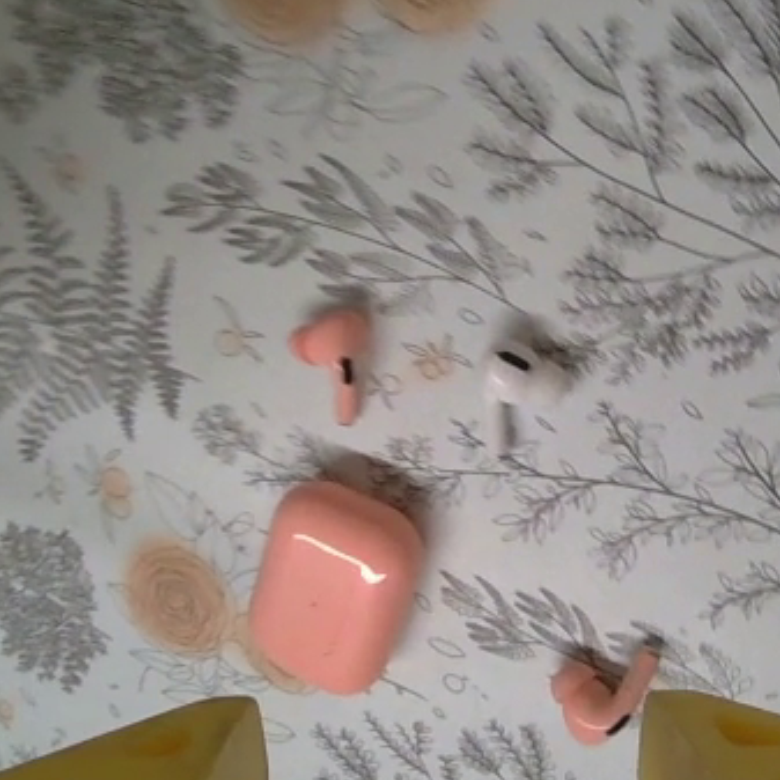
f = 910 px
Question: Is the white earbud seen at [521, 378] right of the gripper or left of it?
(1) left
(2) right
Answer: 2

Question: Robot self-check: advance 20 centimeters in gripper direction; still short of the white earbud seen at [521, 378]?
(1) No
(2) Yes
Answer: 1

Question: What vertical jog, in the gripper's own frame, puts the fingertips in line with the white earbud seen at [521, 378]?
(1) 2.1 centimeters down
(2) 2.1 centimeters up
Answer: 1

